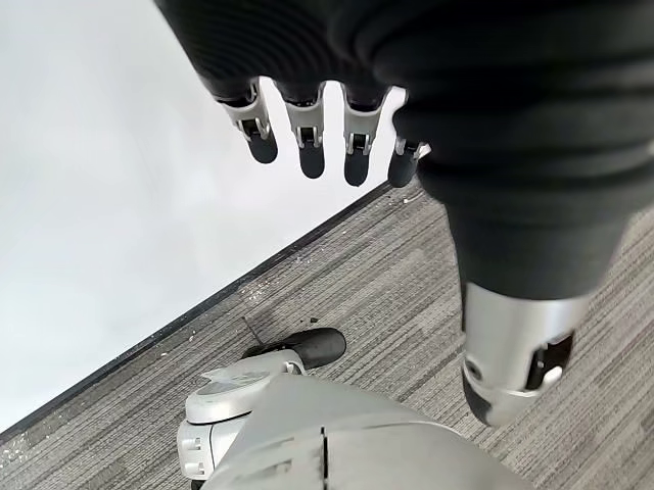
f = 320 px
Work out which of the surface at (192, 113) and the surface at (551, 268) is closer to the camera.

The surface at (551, 268)

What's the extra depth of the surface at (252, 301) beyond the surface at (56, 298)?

About 19.3 cm

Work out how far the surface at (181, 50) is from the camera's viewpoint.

About 27.9 cm

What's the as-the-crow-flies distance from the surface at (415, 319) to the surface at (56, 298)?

About 55.4 cm

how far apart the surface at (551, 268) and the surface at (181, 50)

About 33.6 cm

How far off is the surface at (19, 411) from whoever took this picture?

About 52.2 cm

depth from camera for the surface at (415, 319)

About 62.0 cm

